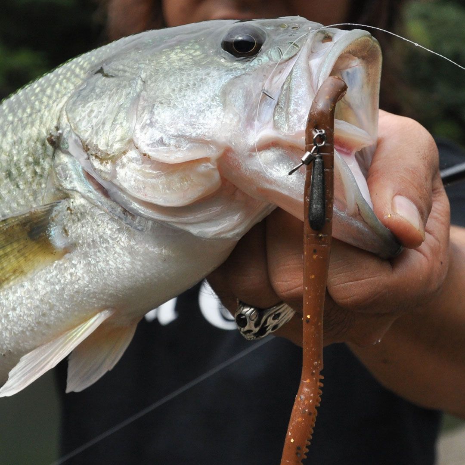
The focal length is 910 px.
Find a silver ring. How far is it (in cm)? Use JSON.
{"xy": [261, 319], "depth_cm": 36.2}
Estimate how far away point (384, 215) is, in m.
0.314
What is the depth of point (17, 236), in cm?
36.5
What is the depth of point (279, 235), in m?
0.345
